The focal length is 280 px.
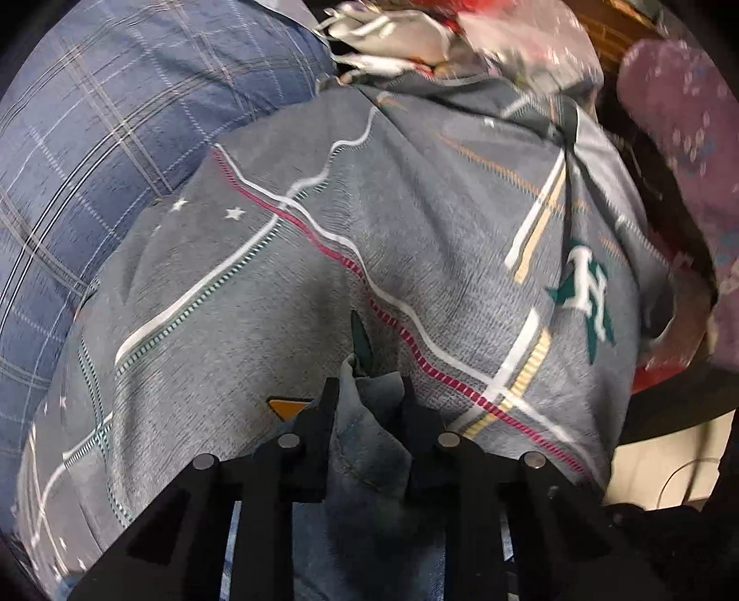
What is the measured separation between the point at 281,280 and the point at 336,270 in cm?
3.4

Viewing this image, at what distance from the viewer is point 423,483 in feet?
0.21

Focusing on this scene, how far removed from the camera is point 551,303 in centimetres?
15.7

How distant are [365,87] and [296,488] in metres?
0.41

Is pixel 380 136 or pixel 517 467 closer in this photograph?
pixel 517 467

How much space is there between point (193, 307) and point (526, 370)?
0.669 ft

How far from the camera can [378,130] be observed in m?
0.23

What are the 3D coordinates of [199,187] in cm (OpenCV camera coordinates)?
(-15.4, -11.4, 21.0)

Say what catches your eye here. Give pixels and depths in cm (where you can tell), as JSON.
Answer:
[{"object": "green letter badge", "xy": [584, 296], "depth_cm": 15.4}, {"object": "pants", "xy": [369, 444], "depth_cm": 8.7}, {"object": "gray bedspread", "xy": [287, 296], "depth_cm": 16.1}, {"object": "purple flowered cloth", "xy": [679, 129]}, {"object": "blue checked pillow", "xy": [115, 138]}]

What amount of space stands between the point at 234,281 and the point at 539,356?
188mm

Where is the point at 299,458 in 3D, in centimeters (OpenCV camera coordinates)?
(-2.0, 4.2, 7.3)

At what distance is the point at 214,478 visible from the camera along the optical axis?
0.06 meters

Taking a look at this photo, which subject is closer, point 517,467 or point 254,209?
point 517,467

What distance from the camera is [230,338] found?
15.1 cm

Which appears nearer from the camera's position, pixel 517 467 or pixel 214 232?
pixel 517 467

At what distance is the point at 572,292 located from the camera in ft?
0.52

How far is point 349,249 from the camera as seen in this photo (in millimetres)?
172

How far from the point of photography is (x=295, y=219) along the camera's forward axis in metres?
0.19
